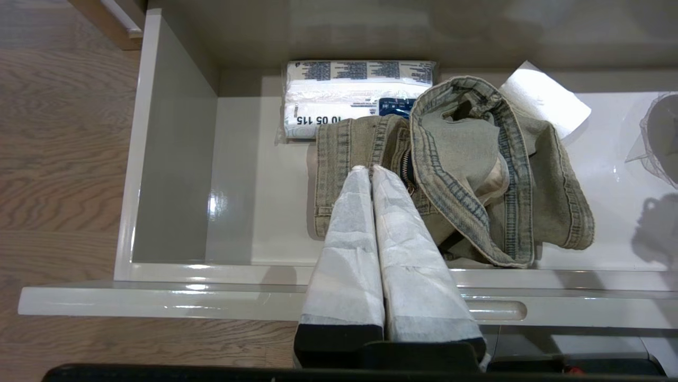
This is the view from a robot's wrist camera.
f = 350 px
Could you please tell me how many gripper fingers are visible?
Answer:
Two gripper fingers
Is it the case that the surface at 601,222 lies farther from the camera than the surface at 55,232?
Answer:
no
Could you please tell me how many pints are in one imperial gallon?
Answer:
Eight pints
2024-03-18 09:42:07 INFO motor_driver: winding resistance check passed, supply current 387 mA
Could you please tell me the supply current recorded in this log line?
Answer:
The recorded supply current is 387 mA.
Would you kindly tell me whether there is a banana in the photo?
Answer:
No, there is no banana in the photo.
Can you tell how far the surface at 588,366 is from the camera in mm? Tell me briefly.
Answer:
Around 513 mm.
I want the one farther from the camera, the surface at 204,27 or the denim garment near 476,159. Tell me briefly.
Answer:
Farther: the surface at 204,27
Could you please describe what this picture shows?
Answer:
A gripper with two pale, wrapped fingers reaches over an open, light-coloured drawer holding a crumpled olive-brown garment, a plastic-wrapped package and a piece of white paper, with a wooden floor to the left.
